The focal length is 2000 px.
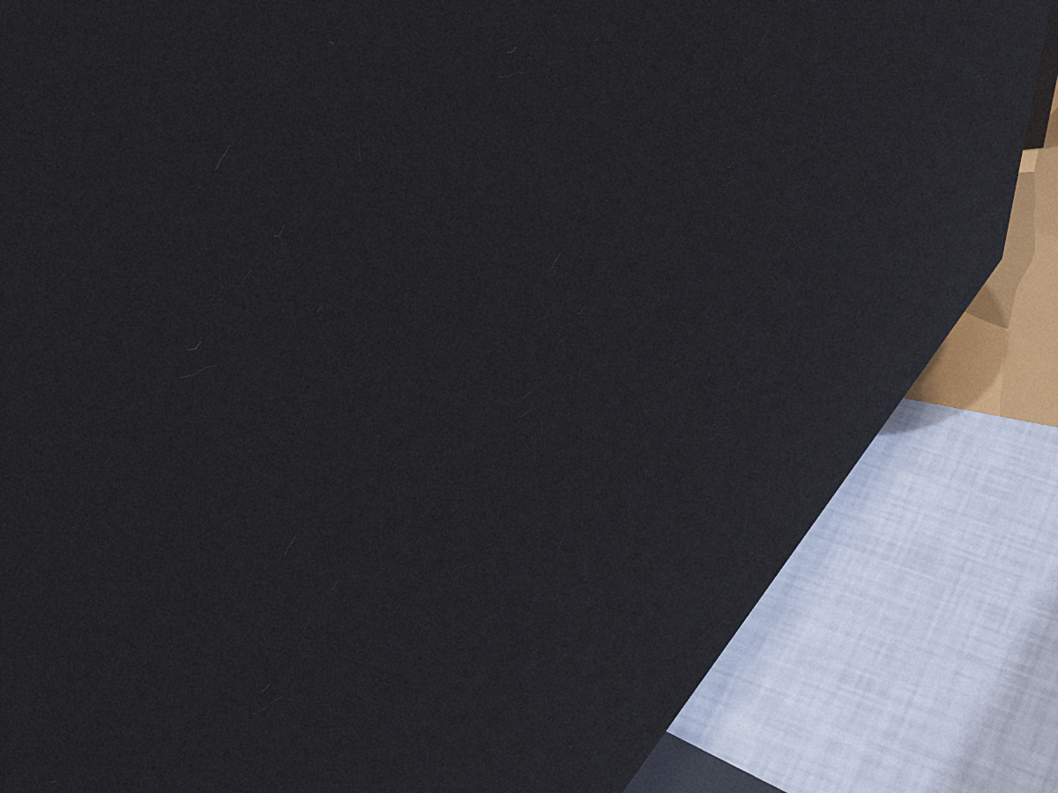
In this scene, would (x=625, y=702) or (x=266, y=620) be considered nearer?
(x=266, y=620)

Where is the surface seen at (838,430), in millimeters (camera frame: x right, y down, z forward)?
(87, 10, 563)

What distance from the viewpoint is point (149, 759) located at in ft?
0.984

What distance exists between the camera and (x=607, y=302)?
38.4cm

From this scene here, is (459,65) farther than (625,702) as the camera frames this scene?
No

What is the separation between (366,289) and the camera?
302 millimetres

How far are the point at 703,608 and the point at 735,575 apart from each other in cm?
1.9

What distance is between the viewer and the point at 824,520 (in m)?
0.715

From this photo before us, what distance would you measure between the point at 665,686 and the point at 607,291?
0.539ft

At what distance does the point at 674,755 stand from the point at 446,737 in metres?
0.249

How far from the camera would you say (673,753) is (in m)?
0.636

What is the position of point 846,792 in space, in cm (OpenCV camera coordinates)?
(10.1, 12.6, 63.6)

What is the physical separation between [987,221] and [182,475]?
0.398 meters

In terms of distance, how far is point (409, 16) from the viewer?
11.12 inches

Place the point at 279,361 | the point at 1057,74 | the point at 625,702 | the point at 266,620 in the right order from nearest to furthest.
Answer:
the point at 279,361 < the point at 266,620 < the point at 625,702 < the point at 1057,74

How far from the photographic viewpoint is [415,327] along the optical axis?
32.0 centimetres

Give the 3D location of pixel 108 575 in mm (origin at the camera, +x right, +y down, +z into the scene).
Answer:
(-57, 24, 271)

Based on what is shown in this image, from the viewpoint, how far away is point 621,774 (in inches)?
20.19

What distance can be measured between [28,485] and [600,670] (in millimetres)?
237

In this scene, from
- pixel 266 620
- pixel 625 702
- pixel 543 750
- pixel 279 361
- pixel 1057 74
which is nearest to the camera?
pixel 279 361

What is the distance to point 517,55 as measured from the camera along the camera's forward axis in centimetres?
31.4

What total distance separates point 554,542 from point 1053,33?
1.599ft

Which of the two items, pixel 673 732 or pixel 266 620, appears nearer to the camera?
pixel 266 620
